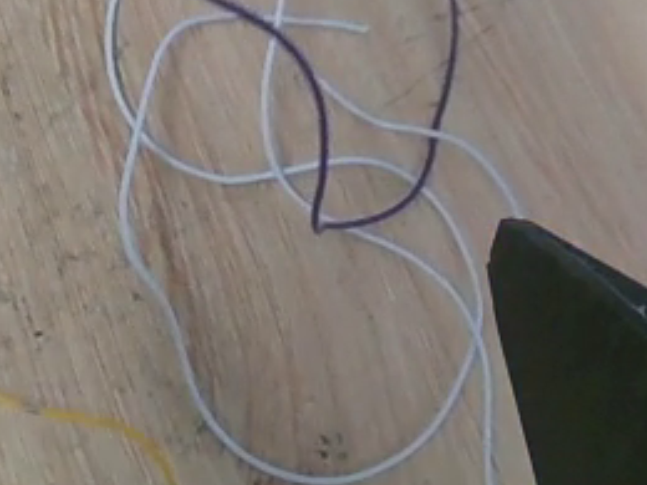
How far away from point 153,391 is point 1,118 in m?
0.08

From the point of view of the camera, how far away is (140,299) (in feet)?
0.79

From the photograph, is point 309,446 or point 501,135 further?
point 501,135

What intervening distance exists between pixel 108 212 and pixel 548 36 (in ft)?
0.52

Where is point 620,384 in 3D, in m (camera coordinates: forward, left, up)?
(0.106, -0.031, -0.014)

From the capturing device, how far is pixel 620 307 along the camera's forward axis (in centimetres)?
10.9

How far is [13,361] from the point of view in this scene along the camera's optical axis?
0.23 meters

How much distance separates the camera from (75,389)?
0.762ft

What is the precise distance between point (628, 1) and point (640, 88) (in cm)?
3.1

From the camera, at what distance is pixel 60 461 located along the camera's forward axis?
0.749 ft

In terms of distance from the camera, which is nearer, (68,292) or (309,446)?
(68,292)

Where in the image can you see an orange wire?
(113, 424)

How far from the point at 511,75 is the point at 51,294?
157 millimetres

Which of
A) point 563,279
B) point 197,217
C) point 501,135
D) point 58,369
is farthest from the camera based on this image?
point 501,135

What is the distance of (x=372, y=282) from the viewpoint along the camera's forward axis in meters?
0.27

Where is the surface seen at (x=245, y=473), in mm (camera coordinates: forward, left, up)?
(248, 20, -56)

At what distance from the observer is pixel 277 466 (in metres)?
0.25

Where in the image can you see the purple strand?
(454, 28)

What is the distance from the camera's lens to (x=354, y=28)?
0.28m
